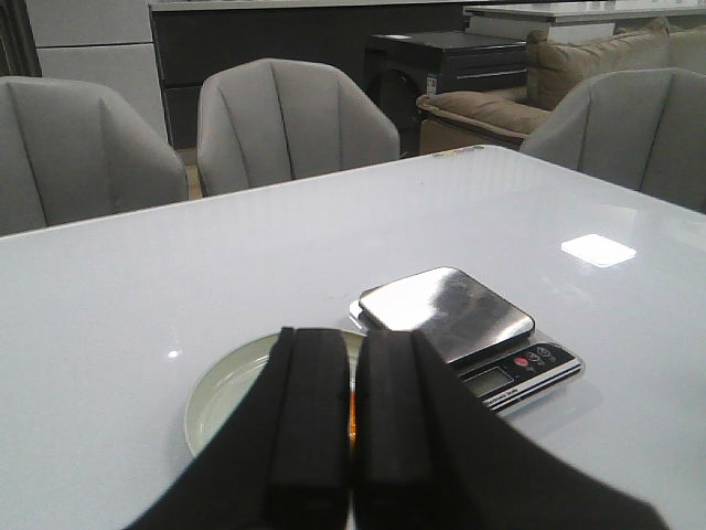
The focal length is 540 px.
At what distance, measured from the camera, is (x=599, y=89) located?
1152mm

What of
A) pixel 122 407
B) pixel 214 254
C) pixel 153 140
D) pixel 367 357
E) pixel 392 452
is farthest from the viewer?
pixel 153 140

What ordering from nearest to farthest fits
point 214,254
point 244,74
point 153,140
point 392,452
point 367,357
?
1. point 392,452
2. point 367,357
3. point 214,254
4. point 153,140
5. point 244,74

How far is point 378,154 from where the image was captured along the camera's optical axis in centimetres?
129.3

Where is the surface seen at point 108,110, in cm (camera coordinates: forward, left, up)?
(107.8, 48.5, 25.6)

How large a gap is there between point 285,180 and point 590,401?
3.123 feet

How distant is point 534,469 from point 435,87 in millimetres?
2181

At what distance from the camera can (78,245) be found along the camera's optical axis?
30.20 inches

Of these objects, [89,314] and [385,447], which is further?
[89,314]

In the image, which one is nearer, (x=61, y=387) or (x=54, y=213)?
(x=61, y=387)

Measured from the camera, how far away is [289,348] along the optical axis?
0.343ft

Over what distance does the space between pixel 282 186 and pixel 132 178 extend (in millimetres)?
326

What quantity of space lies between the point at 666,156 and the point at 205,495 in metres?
1.328

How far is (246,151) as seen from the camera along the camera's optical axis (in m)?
1.236

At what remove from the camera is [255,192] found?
0.951m

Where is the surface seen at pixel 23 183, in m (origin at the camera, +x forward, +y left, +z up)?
(1.044, 0.632, 0.108)

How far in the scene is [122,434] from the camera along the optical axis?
17.85 inches

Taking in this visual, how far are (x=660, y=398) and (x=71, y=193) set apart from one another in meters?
1.047

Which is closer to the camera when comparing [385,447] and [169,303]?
[385,447]

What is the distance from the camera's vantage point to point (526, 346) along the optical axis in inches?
20.53

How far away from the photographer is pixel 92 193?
1087 mm

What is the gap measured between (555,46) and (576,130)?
102.9 centimetres

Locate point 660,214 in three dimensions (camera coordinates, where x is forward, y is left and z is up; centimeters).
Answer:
(86.1, -48.4, 4.1)
